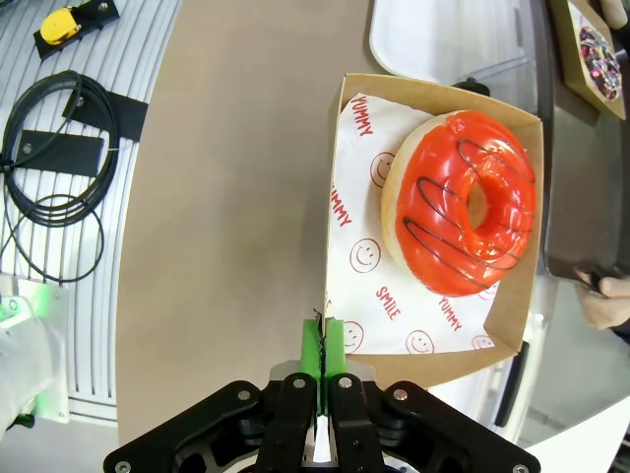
### From where this photo was taken, how far away is point (307, 56)? A rough figure will do. Tell me briefly.
By my estimate, point (307, 56) is 0.41 m from the camera.

### Please tell me whether point (15, 272) or point (598, 130) is farther from the camera. Use a full sentence.
Between point (15, 272) and point (598, 130), the more distant from the lens is point (15, 272).

### closer to camera: point (100, 395) or point (45, 360)? Tell me briefly.
Depth-wise, of point (100, 395) and point (45, 360), the nearer is point (45, 360).

### How distant is point (112, 272) from point (15, 272)? A rough figure will do. Tell me briefly.
Going straight from point (15, 272) to point (112, 272) covers 0.18 m.

### Which one is closer up, point (279, 50) or point (112, 272)? Use a full sentence.
The nearer to the camera, of point (279, 50) and point (112, 272), is point (279, 50).

### Distance from point (598, 130) to point (307, 56)? A rough figure will do. Use a full sentence.
Measured in 3D, the distance from point (307, 56) to point (598, 130) is 0.37 m.

